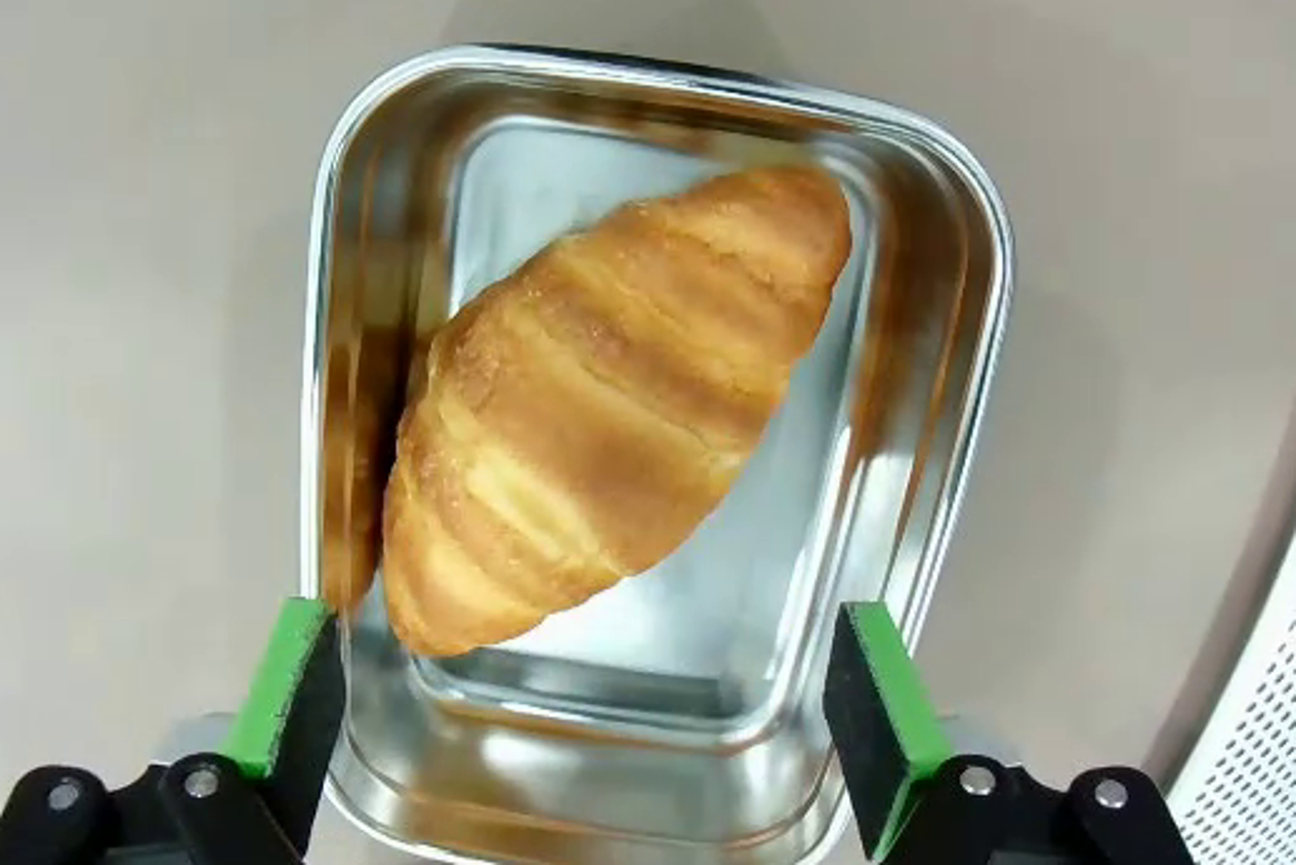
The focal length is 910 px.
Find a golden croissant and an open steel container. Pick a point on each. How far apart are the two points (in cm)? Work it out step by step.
Golden croissant: at (602, 402), depth: about 17.6 cm
Open steel container: at (966, 239), depth: about 16.0 cm
Gap across the image: about 7.5 cm
Depth gap = 17.6 - 16.0 = 1.6 cm
Total distance = sqrt(gap across the image^2 + depth gap^2) = sqrt(7.5^2 + 1.6^2) = 7.7 cm
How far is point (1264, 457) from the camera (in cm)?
21.0
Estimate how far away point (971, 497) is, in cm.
22.1
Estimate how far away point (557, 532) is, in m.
0.180
